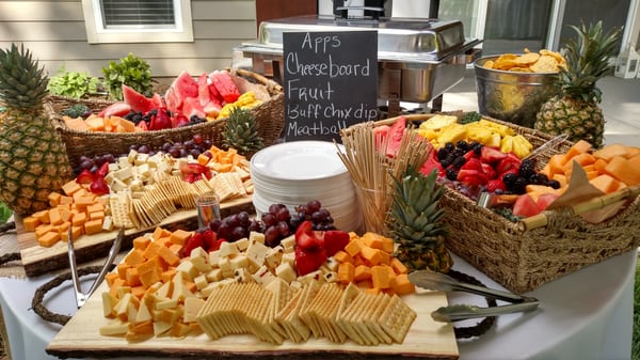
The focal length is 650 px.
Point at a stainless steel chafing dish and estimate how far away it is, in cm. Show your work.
Pixel: (398, 53)
Endpoints: (238, 47), (473, 60)
Size in pixels = √((473 - 238)² + (60 - 47)²) = 235 px
Actual size ≈ 55.9 cm
Depth = focal length × actual size / size in pixels = 650 × 55.9 / 235 = 154.6 cm
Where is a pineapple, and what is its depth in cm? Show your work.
Pixel: (580, 87)
Endpoints: (569, 139), (601, 21)
Size in pixels = √((601 - 569)² + (139 - 21)²) = 122 px
Actual size ≈ 26.7 cm
Depth = focal length × actual size / size in pixels = 650 × 26.7 / 122 = 142.3 cm
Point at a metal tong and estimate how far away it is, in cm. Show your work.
Pixel: (467, 309)
Endpoints: (409, 280), (536, 308)
Size in pixels = √((536 - 409)² + (308 - 280)²) = 130 px
Actual size ≈ 20.4 cm
Depth = focal length × actual size / size in pixels = 650 × 20.4 / 130 = 102.0 cm
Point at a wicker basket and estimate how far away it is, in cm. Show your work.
Pixel: (158, 138)
Endpoints: (62, 136), (282, 112)
Size in pixels = √((282 - 62)² + (136 - 112)²) = 221 px
Actual size ≈ 51.3 cm
Depth = focal length × actual size / size in pixels = 650 × 51.3 / 221 = 150.9 cm
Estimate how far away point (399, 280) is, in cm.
103.2
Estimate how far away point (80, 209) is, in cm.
123.9
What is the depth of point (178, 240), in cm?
111.1
